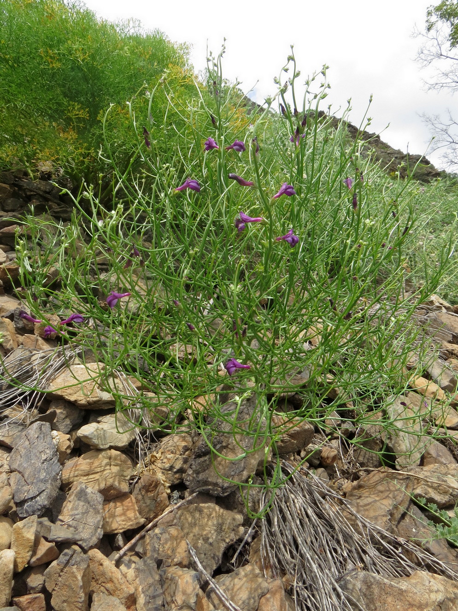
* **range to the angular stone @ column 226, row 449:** 436 mm.
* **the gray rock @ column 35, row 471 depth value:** 372 mm.
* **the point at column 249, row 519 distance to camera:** 411 mm.
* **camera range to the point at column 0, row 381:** 459 mm.
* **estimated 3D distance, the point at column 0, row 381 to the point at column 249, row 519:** 296 mm.
